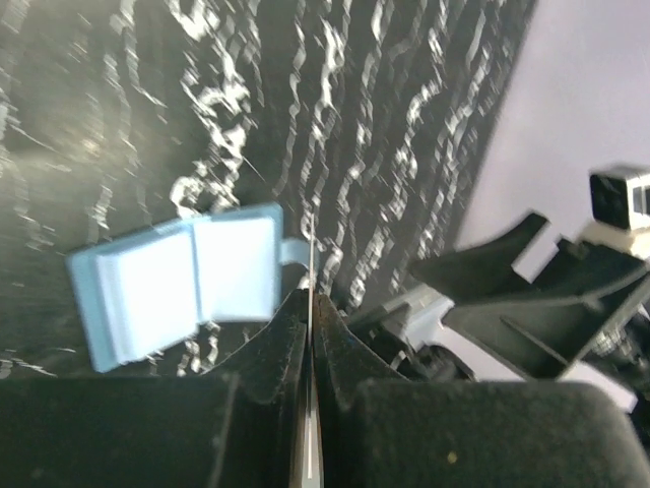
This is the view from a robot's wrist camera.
By my estimate, the spot at pixel (157, 320) is 32 cm from the camera.
Measured from the camera, the spot at pixel (639, 159) is 61 cm away.
How much farther the spot at pixel (449, 371) is than the spot at pixel (637, 353) from the camera: 25 cm.
In camera coordinates, the spot at pixel (392, 461) has a depth of 3 cm.
Between the spot at pixel (155, 223) and the spot at pixel (85, 76), the one that lies farther from the camera is the spot at pixel (155, 223).
distance from the spot at pixel (639, 159) to the spot at pixel (155, 223) is roughly 64 cm
Taking depth into account, the spot at pixel (392, 461) and the spot at pixel (85, 76) are 27 cm apart.
